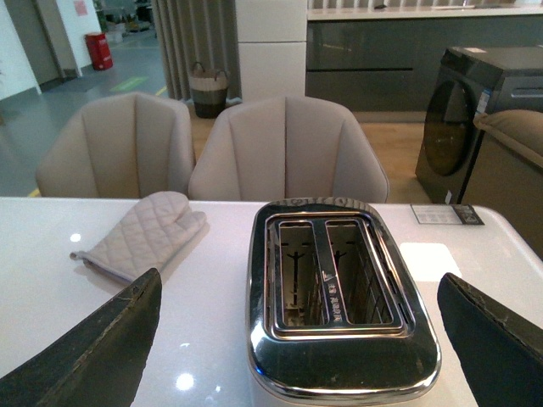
Q1. Identify whether the end effector should move up or down in the wrist image to point at the toaster located at (342, 335).
A1. Down from the camera's view.

Q2. Give the along-axis distance from the fingertip plane to the toaster located at (342, 335).
A2. Around 98 millimeters to go.

Q3. is the toaster located at (342, 335) on the gripper's right side
(Y/N)
A3. Y.

